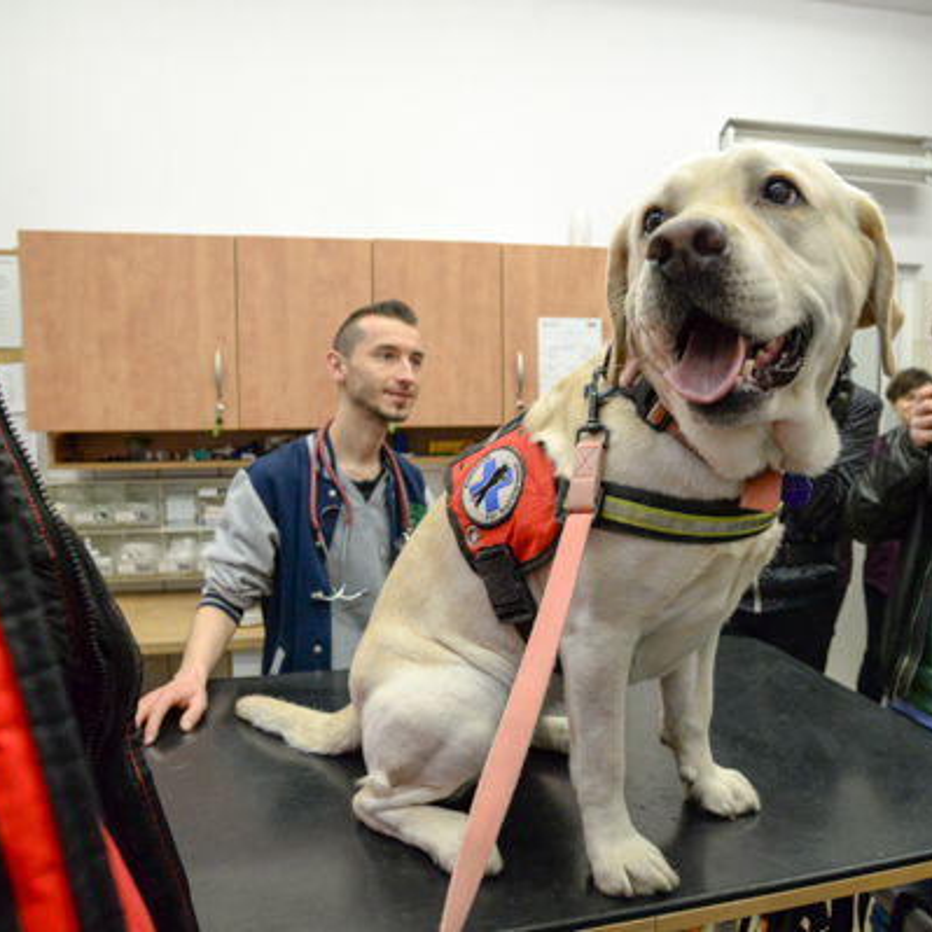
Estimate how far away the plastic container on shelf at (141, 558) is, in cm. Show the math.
Opposite edges: (116, 557), (160, 557)
Real size ~ 22.5 cm
Apparent size = 160 - 116 = 44 px
Focal length ~ 700 px
Distance = focal length * real size / apparent size = 700 * 22.5 / 44 = 358.0 cm
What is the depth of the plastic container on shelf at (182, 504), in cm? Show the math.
Opposite edges: (180, 485), (180, 528)
Real size ~ 22.5 cm
Apparent size = 528 - 485 = 43 px
Distance = focal length * real size / apparent size = 700 * 22.5 / 43 = 366.3 cm
